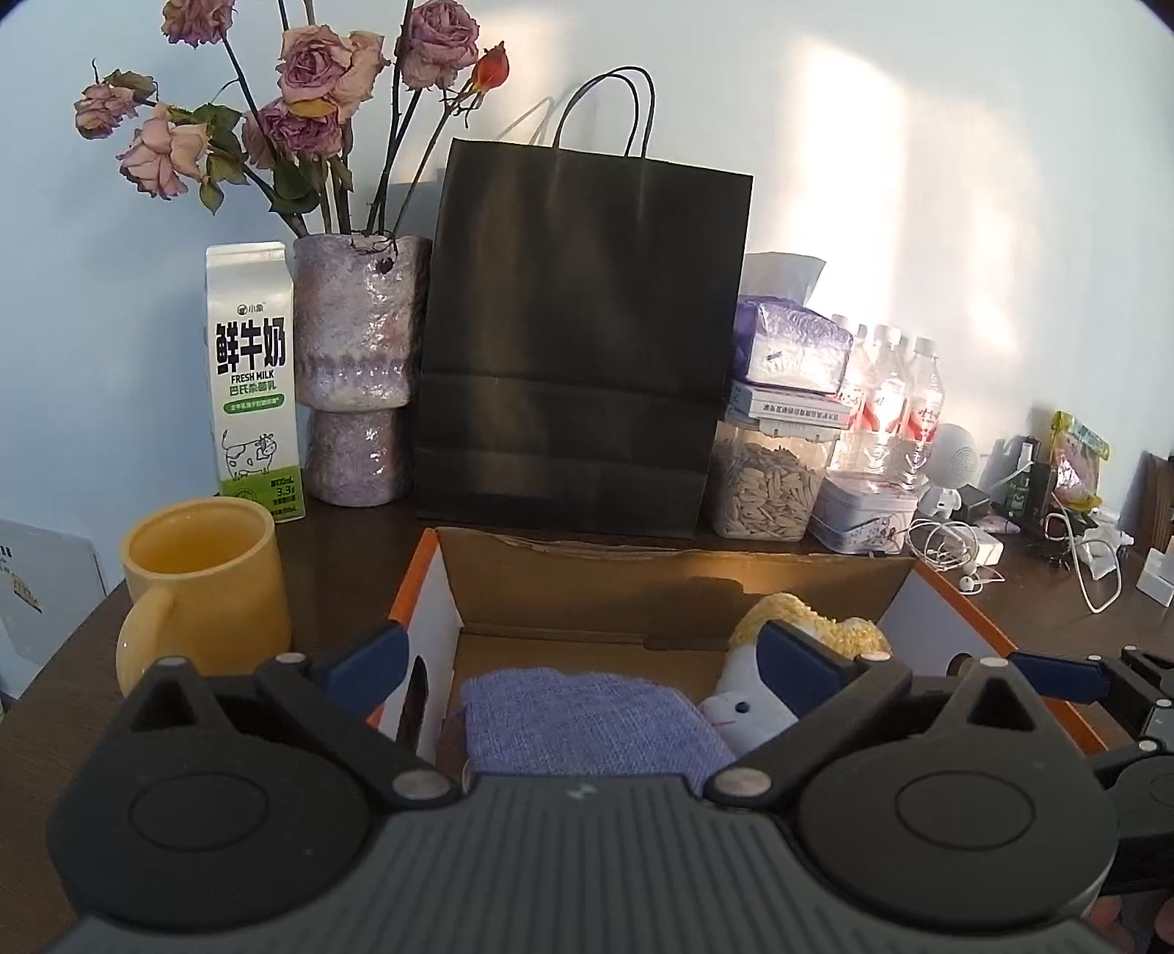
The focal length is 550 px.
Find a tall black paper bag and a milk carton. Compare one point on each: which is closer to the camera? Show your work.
Tall black paper bag: pixel (585, 289), depth ≈ 42.5 cm
Milk carton: pixel (250, 289), depth ≈ 34.3 cm
Comparison: 34.3 < 42.5
Answer: milk carton
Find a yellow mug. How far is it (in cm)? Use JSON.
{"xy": [226, 581], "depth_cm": 22.5}
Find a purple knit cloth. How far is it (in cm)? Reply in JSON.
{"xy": [527, 720], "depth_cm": 21.3}
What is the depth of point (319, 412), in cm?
44.3
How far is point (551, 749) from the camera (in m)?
0.198
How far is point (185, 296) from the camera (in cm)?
47.5
